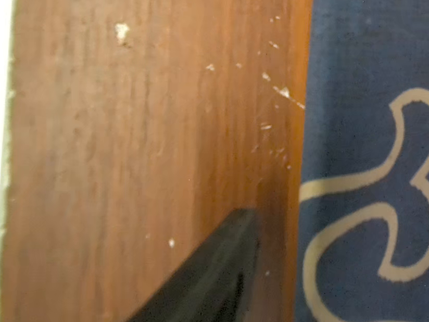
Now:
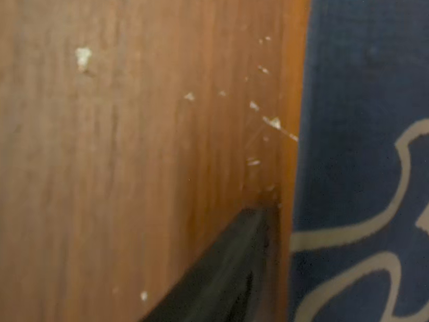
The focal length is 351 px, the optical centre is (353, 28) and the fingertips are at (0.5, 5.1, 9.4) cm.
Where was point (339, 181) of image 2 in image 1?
[341, 135]
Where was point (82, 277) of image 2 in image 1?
[119, 223]
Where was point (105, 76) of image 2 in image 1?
[140, 48]
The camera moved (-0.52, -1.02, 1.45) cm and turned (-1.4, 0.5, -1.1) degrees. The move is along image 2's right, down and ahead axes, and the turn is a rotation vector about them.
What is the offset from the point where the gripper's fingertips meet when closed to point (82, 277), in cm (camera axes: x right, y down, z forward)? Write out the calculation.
Same point in image 1: (119, 223)
Lens distortion: small
With the camera's turn undone = (119, 223) rotated by (1.4, -0.5, 1.1) degrees = (114, 209)
Shift in y = 209 - 277 = -68 px
Pixels from centre = 209 - 28 = 181 px
Depth = (focal length · move down - pixels from centre · move ahead) / shift = (351 · (-1.02) - 181 · 1.45) / (-68) = (-358.02 - 262.45) / (-68) = -620.47 / (-68) = 9.1 cm
Right of the camera ≈ -7.1 cm
Down from the camera ≈ 6.1 cm
From the fingertips = (right, down, depth) - fingertips = (-7.1, 6.1, 9.1) - (0.5, 5.1, 9.4) = (-7.6, 1.0, -0.3) cm
Would the fingertips close on that exact spot? no
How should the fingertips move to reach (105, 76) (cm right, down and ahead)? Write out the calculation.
Same point in image 1: (140, 48)
Lens distortion: small
With the camera's turn undone = (140, 48) rotated by (1.4, -0.5, 1.1) degrees = (136, 35)
Shift in y = 35 - 76 = -41 px
Pixels from centre = 35 - 28 = 7 px
Depth = (focal length · move down - pixels from centre · move ahead) / shift = (351 · (-1.02) - 7 · 1.45) / (-41) = (-358.02 - 10.15) / (-41) = -368.17 / (-41) = 9.0 cm
Right of the camera = (x - centre x) · depth / focal length = (105 - 353) · 9.0 / 351 = -6.4 cm
Down from the camera = (y - centre y) · depth / focal length = (76 - 28) · 9.0 / 351 = 1.2 cm
From the fingertips = (right, down, depth) - fingertips = (-6.4, 1.2, 9.0) - (0.5, 5.1, 9.4) = (-6.9, -3.9, -0.4) cm
Would the fingertips close on that exact spot? no
